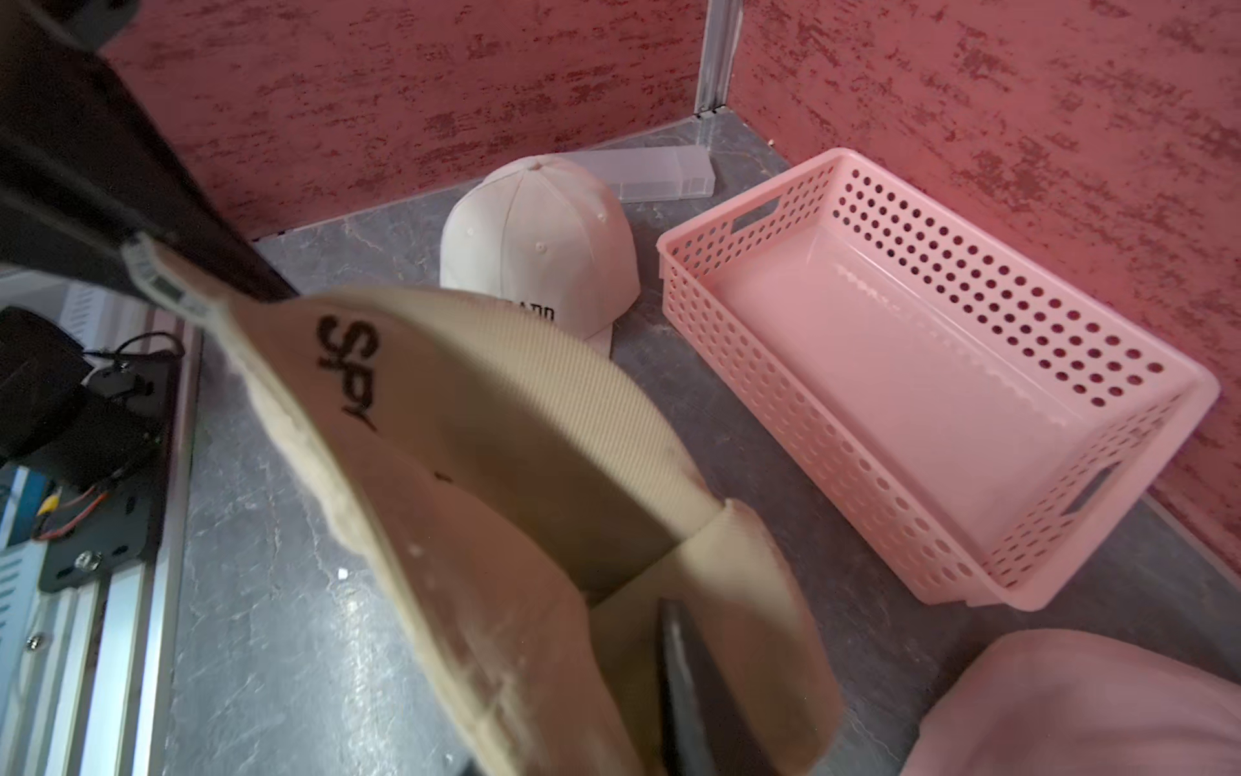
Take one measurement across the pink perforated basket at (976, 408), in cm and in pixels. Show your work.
Actual size ≈ 26.1 cm
Opposite edges: (811, 477), (1000, 242)
Apparent size = √((1000 − 811)² + (477 − 242)²) = 302 px
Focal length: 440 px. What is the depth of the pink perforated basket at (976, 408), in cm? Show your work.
Depth = focal length × actual size / apparent size = 440 × 26.1 / 302 = 38.0 cm
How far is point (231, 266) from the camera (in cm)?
11.4
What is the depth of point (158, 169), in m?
0.101
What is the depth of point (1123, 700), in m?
0.211
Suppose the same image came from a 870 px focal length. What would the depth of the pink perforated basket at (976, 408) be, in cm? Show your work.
Depth = focal length × actual size / apparent size = 870 × 26.1 / 302 = 75.2 cm
